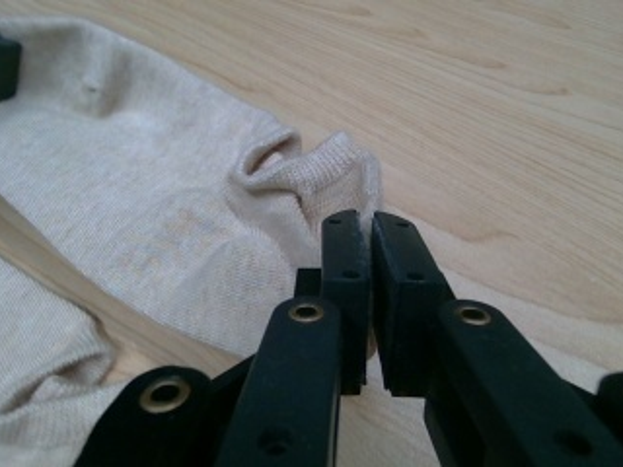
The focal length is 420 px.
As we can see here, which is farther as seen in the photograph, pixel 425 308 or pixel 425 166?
pixel 425 166

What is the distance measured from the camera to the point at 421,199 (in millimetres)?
163

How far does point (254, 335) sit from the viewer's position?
11.1 cm

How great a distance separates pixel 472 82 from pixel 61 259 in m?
0.19

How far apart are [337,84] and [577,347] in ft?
0.50

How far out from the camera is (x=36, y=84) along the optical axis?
0.511ft

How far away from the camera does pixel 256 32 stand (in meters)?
0.24

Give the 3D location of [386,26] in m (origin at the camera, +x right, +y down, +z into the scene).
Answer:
(0.042, -0.117, 0.235)

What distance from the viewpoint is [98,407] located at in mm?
110

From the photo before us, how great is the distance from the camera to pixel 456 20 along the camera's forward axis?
0.775ft

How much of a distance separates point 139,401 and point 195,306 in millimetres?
55

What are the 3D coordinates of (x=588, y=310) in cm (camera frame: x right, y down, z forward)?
(9.1, 2.5, 13.4)

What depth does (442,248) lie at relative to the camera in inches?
5.91

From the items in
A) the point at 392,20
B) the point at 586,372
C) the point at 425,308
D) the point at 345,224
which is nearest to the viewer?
the point at 425,308

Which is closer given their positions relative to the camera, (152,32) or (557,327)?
(557,327)

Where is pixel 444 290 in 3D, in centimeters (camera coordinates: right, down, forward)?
(2.3, 1.0, 7.3)

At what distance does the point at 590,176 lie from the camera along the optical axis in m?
0.17

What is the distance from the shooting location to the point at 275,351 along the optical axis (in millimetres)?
62

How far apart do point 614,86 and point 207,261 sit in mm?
208

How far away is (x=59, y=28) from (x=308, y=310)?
0.14 metres

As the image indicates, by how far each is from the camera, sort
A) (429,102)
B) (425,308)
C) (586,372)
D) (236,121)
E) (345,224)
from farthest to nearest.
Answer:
(429,102), (236,121), (586,372), (345,224), (425,308)

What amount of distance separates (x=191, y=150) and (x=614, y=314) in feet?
0.51

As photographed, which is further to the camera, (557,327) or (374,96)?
(374,96)
